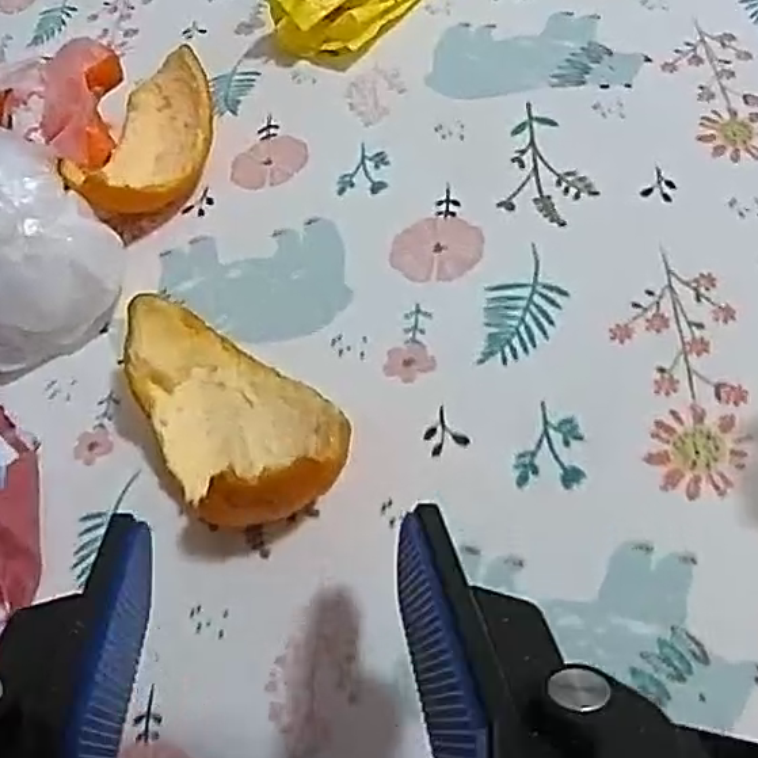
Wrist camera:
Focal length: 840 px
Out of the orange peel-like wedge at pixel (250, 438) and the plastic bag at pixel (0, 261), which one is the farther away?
the plastic bag
